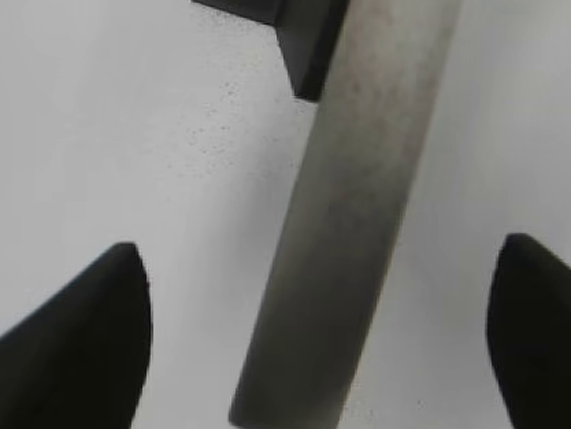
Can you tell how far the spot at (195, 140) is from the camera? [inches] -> roughly 9.9 in
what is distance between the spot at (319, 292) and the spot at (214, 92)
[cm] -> roughly 15.3 cm
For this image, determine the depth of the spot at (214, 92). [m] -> roughly 0.246 m
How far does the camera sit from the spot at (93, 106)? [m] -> roughly 0.245 m
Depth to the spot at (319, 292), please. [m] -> roughly 0.107 m
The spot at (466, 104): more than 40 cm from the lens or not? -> no
